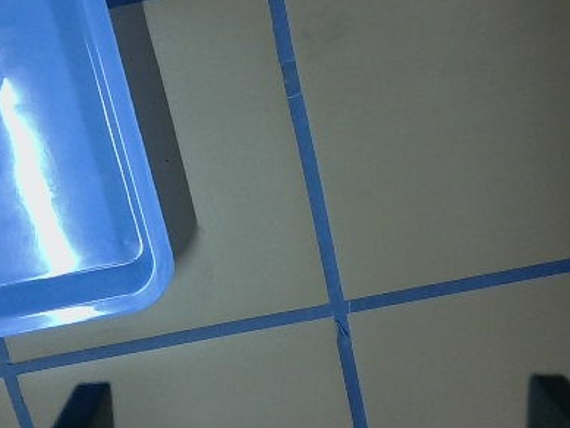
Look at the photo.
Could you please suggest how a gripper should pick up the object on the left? Pinch it gently by the rim
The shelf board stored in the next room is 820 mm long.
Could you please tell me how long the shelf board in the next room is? The shelf board is 820 mm long.
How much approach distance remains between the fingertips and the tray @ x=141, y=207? 274 millimeters
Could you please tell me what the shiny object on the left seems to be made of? Smooth, glossy plastic
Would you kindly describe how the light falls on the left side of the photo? A bright light leaves a strong white glare there, with a dark shadow nearby.
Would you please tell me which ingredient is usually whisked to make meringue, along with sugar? Egg whites
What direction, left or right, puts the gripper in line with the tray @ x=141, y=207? left
